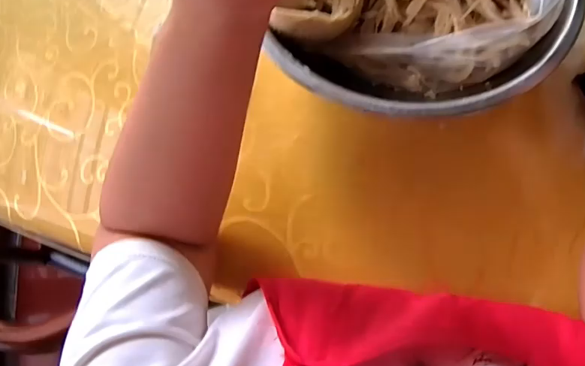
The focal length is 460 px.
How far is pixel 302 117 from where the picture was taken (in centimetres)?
39.8

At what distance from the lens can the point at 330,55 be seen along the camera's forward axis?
1.200 feet

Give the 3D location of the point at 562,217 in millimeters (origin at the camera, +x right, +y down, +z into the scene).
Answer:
(227, 32, 343)

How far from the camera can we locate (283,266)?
0.39 meters

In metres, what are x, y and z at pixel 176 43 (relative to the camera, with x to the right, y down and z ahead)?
(-0.062, -0.068, 0.222)

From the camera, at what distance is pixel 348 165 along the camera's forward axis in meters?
0.38

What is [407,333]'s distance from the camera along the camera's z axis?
244 mm

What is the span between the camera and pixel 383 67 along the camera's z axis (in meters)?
0.34

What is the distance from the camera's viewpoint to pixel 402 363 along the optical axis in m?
0.25

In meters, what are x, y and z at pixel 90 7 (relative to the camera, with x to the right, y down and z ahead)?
(-0.237, -0.184, 0.455)

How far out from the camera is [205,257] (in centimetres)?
34.8

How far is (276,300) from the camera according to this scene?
0.930 ft
